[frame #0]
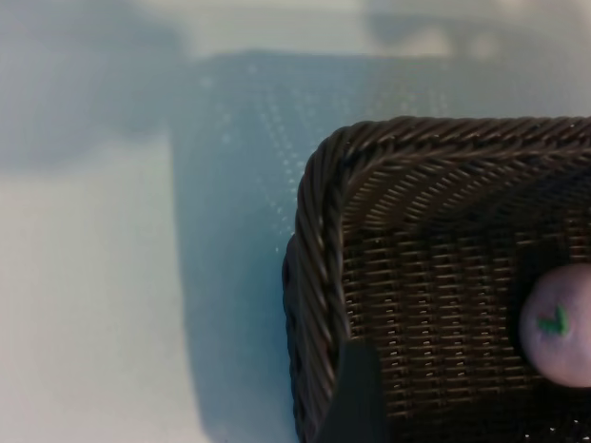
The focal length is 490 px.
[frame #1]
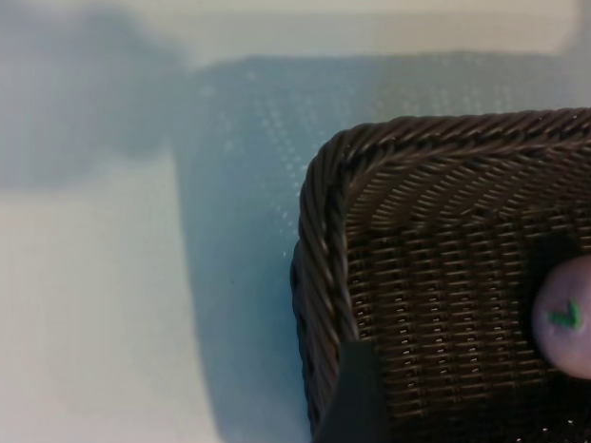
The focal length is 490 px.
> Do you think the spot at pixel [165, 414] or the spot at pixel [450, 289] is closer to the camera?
the spot at pixel [165, 414]
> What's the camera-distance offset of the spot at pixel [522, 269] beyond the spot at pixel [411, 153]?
8.8 cm
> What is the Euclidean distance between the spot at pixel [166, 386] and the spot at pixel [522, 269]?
18.6 cm
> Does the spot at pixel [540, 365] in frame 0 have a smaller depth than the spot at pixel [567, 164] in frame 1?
no
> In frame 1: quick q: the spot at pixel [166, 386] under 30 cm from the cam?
yes
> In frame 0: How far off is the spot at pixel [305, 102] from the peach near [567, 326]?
16.7 cm
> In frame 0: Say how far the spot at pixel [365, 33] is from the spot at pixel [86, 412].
22.0 cm
